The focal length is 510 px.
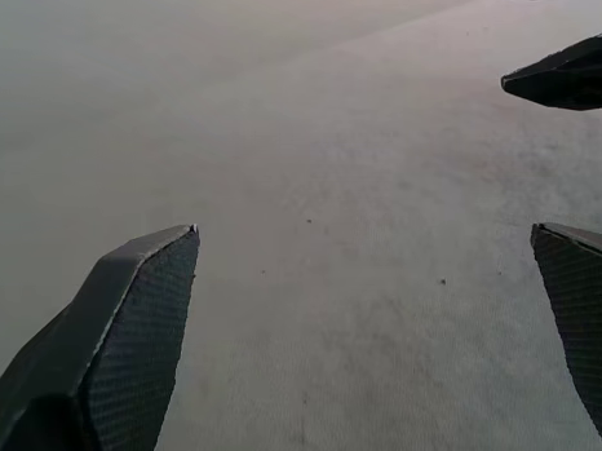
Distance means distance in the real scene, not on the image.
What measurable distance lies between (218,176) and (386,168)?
7.4 cm

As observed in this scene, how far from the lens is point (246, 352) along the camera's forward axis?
0.504ft

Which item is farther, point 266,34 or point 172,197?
point 266,34

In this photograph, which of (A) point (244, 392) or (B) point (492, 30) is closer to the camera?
(A) point (244, 392)

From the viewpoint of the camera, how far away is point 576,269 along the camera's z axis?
8.8 cm

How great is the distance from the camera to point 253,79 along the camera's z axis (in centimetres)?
27.5

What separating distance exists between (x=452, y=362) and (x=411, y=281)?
33 millimetres

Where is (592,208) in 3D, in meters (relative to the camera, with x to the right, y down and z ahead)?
(0.127, -0.007, 0.218)

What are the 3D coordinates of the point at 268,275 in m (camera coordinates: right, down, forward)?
(-0.011, 0.017, 0.176)

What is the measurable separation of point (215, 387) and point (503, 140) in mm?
188

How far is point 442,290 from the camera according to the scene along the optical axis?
17.8 centimetres

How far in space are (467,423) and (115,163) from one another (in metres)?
0.162

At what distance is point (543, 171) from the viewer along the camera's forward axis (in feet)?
0.772

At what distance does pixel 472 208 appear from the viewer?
0.693 feet

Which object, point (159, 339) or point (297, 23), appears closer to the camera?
point (159, 339)

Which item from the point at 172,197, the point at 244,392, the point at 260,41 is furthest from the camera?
the point at 260,41

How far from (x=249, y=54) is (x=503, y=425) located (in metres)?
0.237

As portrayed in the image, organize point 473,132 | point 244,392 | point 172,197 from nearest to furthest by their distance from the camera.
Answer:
point 244,392
point 172,197
point 473,132

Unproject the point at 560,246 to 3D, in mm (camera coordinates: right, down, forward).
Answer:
(48, 4, 93)

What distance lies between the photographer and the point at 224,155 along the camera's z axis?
22.3 centimetres

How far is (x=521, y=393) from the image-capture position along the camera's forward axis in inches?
5.97

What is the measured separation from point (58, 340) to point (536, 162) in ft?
0.759

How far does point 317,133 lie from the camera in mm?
242
